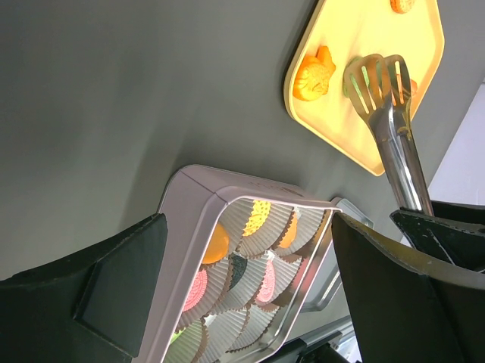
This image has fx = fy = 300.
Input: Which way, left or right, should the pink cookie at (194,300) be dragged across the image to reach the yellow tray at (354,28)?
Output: Right.
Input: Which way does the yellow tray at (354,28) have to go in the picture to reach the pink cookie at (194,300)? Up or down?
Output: Down.
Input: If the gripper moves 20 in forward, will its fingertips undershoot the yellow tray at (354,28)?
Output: Nope.
